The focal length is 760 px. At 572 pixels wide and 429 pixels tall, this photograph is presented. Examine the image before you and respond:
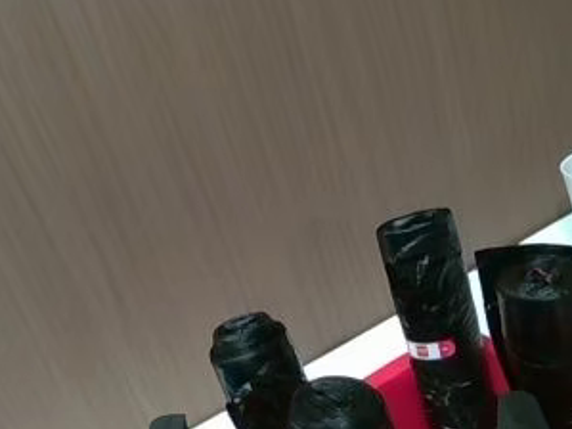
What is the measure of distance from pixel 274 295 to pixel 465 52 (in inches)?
10.50

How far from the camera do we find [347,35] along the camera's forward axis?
59.7 centimetres

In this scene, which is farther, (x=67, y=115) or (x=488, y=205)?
(x=488, y=205)

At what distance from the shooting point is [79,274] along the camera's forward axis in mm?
551

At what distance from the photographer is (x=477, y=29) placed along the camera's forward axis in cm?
64.8

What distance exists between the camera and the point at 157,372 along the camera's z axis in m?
0.595

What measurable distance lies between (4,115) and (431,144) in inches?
13.70

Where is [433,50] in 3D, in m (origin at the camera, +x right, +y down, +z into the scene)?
(0.126, -0.140, 0.634)

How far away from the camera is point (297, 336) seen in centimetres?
64.1

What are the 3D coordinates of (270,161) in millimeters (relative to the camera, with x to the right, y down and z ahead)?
(-12, -42, 595)

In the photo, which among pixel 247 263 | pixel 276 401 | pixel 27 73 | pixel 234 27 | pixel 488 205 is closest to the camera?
pixel 276 401

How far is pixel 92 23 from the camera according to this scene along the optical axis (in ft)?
1.692

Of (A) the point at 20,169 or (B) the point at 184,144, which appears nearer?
(A) the point at 20,169

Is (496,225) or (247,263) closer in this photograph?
(247,263)

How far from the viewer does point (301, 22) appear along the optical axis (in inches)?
22.76

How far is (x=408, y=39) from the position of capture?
24.48 inches

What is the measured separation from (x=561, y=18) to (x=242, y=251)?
0.369 metres

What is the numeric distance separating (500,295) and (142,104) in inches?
11.98

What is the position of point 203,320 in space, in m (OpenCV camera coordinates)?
(-0.064, 0.083, 0.601)

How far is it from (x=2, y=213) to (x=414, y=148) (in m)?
0.334

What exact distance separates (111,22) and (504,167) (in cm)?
37.8

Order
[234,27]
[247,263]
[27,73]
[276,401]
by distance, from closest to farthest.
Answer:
1. [276,401]
2. [27,73]
3. [234,27]
4. [247,263]

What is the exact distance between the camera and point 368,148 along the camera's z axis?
628 millimetres
